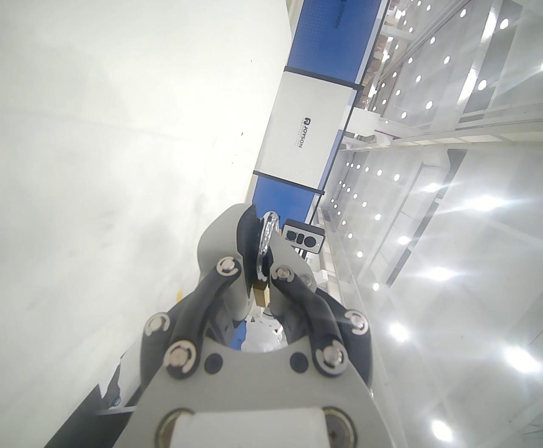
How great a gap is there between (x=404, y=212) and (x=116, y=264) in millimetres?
6354

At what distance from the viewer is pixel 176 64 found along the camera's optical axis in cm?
18.2

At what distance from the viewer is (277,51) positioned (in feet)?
1.458

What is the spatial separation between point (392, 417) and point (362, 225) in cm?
478.7

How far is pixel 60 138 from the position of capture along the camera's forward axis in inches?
4.52

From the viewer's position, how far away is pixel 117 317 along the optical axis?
22.9 cm

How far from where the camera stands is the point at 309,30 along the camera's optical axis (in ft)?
7.446

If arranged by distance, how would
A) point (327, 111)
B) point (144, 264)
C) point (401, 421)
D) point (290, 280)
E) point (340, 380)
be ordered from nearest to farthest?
point (340, 380) < point (290, 280) < point (144, 264) < point (327, 111) < point (401, 421)

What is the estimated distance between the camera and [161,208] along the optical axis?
0.799 ft

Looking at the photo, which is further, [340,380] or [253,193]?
[253,193]

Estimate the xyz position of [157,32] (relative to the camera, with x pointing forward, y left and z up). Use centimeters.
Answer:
(14.9, 8.4, 15.2)

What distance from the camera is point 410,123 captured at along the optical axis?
502.4 centimetres

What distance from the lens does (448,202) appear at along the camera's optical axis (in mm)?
4137

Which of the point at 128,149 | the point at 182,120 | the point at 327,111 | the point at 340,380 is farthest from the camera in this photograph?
the point at 327,111

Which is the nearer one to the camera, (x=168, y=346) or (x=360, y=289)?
(x=168, y=346)

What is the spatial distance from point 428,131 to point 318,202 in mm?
3794

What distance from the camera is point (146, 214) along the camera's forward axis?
8.60 inches

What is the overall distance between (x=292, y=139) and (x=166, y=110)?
281.4 cm

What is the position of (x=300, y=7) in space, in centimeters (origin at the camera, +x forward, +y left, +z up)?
(219.3, -42.7, 253.0)

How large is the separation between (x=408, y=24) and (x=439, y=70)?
5.835ft

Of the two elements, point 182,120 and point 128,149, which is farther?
point 182,120

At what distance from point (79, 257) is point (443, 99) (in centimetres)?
639.1

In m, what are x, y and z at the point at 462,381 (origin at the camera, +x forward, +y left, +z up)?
(3.145, -3.478, -2.765)
